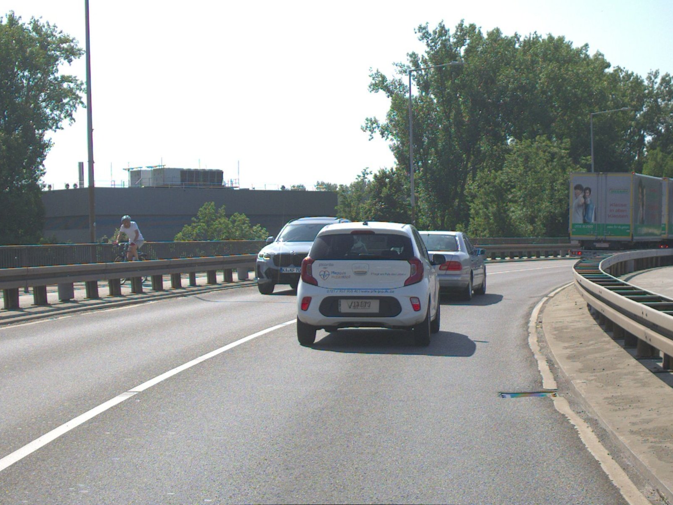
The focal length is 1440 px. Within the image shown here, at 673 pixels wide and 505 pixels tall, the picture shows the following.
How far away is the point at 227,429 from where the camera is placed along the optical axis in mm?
10127

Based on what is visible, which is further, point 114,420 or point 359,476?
point 114,420

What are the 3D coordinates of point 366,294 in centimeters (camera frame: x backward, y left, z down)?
(-1644, -34, 47)

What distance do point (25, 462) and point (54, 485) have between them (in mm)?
678

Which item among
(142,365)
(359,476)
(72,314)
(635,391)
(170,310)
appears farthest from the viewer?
(170,310)

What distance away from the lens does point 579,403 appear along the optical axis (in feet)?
37.8

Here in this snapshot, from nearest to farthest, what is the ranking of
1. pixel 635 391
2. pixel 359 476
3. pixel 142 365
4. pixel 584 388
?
pixel 359 476, pixel 635 391, pixel 584 388, pixel 142 365

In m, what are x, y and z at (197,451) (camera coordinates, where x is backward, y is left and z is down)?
(-9.01, 0.87, 1.24)

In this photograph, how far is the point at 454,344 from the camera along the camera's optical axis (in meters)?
17.3

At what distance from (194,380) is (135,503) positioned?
5591mm

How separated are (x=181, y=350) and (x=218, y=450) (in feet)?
22.7

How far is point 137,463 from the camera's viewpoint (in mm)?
8590

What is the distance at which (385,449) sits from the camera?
30.2 feet

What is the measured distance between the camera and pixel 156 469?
840cm

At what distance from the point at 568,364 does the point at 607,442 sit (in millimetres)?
5017

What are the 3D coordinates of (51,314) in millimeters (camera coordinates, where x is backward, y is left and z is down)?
(-21873, 4333, 937)

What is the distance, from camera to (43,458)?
8.72 meters

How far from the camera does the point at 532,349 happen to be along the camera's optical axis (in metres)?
16.4

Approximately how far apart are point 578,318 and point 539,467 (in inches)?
506

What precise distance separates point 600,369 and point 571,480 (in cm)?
534

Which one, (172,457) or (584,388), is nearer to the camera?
(172,457)

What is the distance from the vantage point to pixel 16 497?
24.8ft

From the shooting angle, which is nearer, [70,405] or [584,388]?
[70,405]
